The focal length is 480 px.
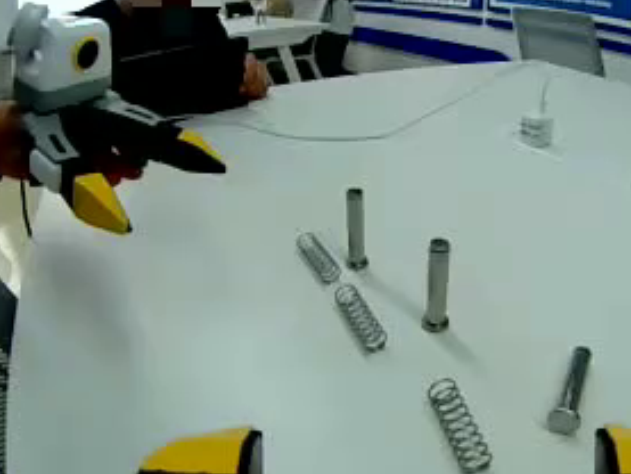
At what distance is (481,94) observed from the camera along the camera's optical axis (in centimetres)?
79.2

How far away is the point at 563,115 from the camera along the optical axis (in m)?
0.677

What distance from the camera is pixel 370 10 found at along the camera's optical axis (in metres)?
4.027

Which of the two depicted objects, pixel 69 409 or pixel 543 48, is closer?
pixel 69 409

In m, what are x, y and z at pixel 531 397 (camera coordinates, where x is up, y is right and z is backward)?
(-0.086, 0.109, -0.222)

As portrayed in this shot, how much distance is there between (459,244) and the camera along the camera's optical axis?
14.20 inches

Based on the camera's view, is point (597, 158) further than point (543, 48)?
No

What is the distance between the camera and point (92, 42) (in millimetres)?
301

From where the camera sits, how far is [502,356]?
25.2 cm

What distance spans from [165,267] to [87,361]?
10.9 cm

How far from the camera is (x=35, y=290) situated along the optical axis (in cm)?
34.6

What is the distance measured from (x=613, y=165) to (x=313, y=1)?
2.470 meters

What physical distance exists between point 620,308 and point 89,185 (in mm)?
346

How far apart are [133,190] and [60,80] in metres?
0.222

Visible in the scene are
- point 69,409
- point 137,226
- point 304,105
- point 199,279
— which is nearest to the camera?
point 69,409

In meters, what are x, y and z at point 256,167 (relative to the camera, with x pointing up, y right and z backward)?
(0.076, -0.068, -0.535)

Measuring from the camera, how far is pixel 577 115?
675 millimetres

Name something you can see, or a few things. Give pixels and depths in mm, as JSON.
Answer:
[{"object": "spring", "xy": [459, 425], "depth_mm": 210}]
